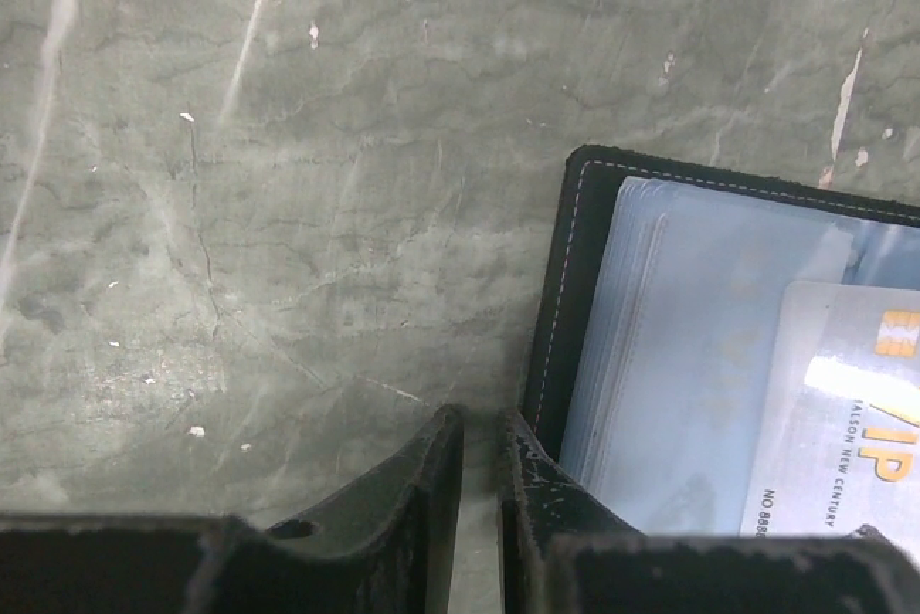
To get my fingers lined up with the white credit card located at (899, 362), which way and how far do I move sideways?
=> 10.4 cm to the right
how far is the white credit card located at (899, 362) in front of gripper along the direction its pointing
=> About 1.1 cm
